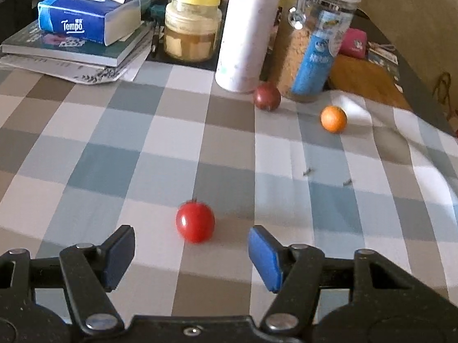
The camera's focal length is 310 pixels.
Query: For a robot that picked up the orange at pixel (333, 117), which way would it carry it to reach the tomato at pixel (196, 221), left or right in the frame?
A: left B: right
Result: A
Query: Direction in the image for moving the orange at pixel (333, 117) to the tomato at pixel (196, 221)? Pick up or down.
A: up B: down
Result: B
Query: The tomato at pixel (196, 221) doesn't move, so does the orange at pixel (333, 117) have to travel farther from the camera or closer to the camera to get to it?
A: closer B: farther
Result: A
